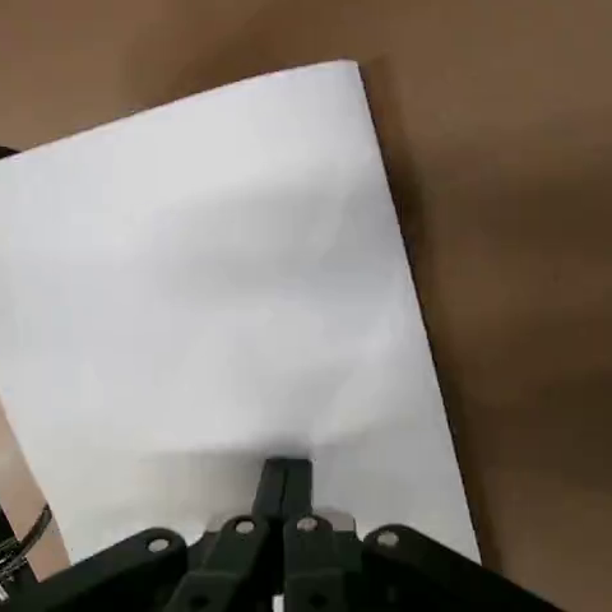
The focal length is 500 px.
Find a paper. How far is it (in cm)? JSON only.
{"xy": [182, 277], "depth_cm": 13.9}
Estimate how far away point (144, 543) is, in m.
0.10
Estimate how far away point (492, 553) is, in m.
0.18
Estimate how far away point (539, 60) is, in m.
0.12
